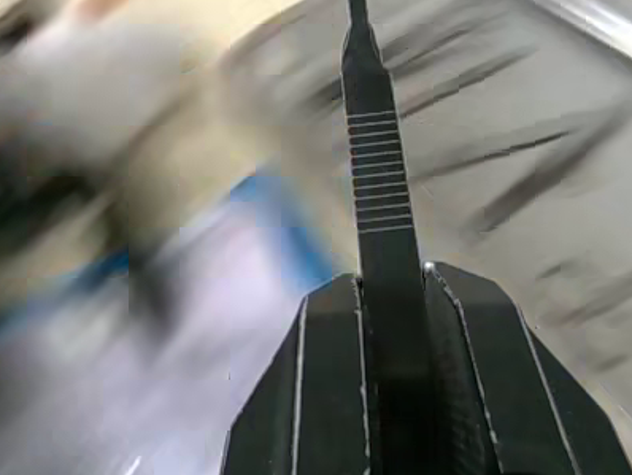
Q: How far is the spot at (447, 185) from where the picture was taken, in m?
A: 0.260 meters
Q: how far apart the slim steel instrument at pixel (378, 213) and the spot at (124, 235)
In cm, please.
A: 18.1 centimeters
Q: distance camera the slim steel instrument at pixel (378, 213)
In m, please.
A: 0.099 meters
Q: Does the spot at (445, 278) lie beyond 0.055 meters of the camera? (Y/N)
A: Y
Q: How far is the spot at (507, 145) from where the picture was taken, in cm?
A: 27.1 centimeters
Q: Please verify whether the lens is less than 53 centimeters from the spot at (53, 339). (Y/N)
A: Y
